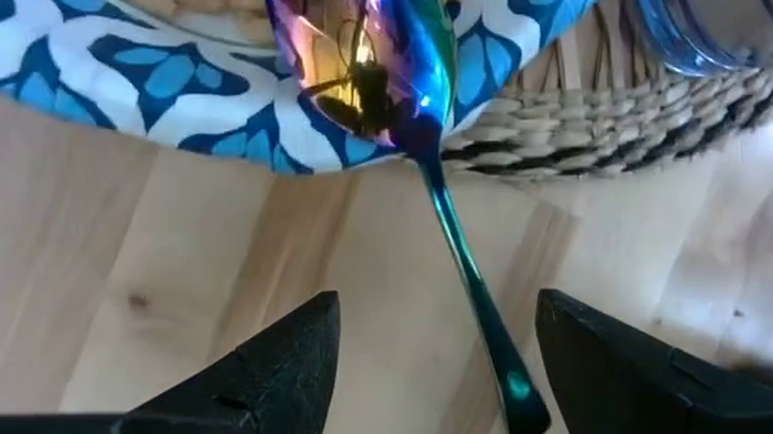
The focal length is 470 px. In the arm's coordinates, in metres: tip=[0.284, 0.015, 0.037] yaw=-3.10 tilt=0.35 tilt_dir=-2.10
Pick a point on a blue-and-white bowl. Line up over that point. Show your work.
Blue-and-white bowl: pixel (137, 86)
Going straight down, the gripper lands at: (412, 285)
Gap right in the picture ≈ -0.068 m
Gap up in the picture ≈ 0.052 m
Picture right, in the arm's axes = (cos(yaw), sin(yaw)) = (cos(-3.10), sin(-3.10)) = (-0.999, -0.042)
Picture up, in the arm's axes = (-sin(yaw), cos(yaw)) = (0.042, -0.999)
Move = gap right × picture right + gap up × picture up = -0.068 × (-0.999, -0.042) + 0.052 × (0.042, -0.999) = (0.070, -0.049) m
Goal = tip + move = (0.284, 0.015) + (0.070, -0.049) = (0.354, -0.034) m
Distance to move = √(0.070² + (-0.049)²) = 0.085 m
Lined up before moving (within 0.02 m)? 0.085 ≥ 0.02, so no
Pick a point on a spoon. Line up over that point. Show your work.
Spoon: pixel (438, 200)
Going straight down, the gripper lands at: (412, 285)
Gap right in the picture ≈ 0.008 m
Gap up in the picture ≈ 0.028 m
Picture right, in the arm's axes = (cos(yaw), sin(yaw)) = (cos(-3.10), sin(-3.10)) = (-0.999, -0.042)
Picture up, in the arm's axes = (-sin(yaw), cos(yaw)) = (0.042, -0.999)
Move = gap right × picture right + gap up × picture up = 0.008 × (-0.999, -0.042) + 0.028 × (0.042, -0.999) = (-0.007, -0.028) m
Goal = tip + move = (0.284, 0.015) + (-0.007, -0.028) = (0.277, -0.013) m
Distance to move = √((-0.007)² + (-0.028)²) = 0.029 m
Lined up before moving (within 0.02 m)? 0.029 ≥ 0.02, so no
